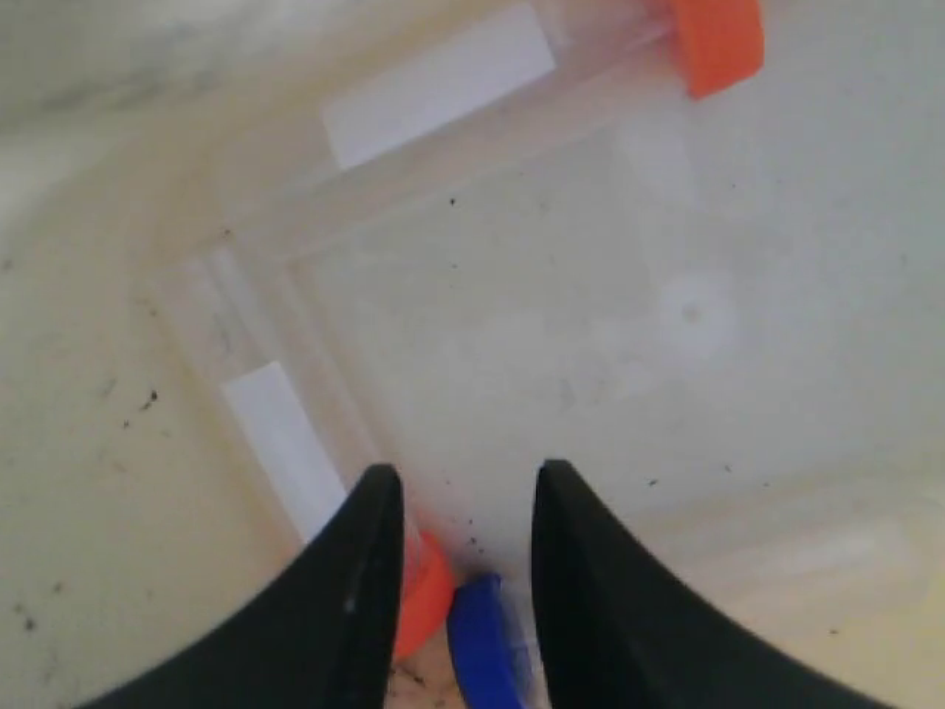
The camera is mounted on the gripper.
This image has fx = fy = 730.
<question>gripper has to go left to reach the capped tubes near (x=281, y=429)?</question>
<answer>Yes.</answer>
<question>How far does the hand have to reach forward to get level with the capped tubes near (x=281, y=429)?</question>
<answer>4.5cm.</answer>
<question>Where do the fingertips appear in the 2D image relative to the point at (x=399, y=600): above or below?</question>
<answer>Above.</answer>
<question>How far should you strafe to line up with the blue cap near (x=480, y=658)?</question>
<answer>Right 0.3cm.</answer>
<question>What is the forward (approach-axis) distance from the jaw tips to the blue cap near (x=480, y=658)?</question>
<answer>3.0cm.</answer>
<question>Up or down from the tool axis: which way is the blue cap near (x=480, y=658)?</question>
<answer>Down.</answer>
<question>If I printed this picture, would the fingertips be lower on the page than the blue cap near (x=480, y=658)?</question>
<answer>No.</answer>
